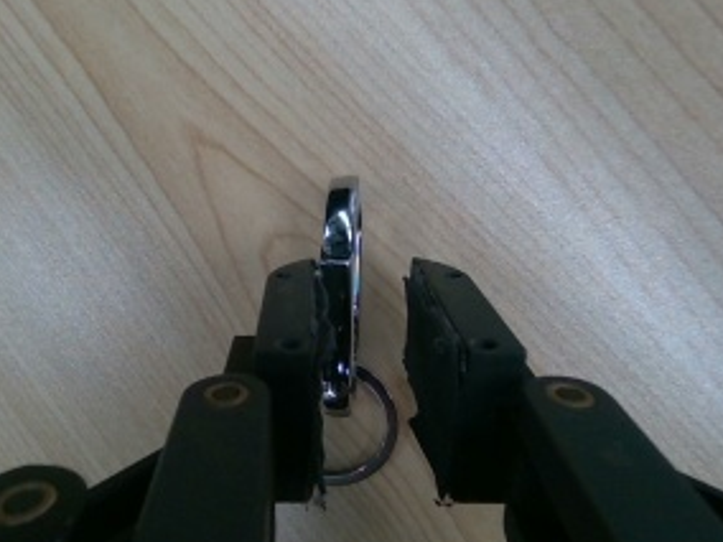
Point to the wooden table. -> [604, 123]
Depth to the shiny metal carabiner clip @ [342, 243], please. Tell me briefly. -> 0.088 m or so.
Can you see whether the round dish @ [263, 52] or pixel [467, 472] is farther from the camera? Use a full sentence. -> I can't answer that: there isn't a round dish in the photo.
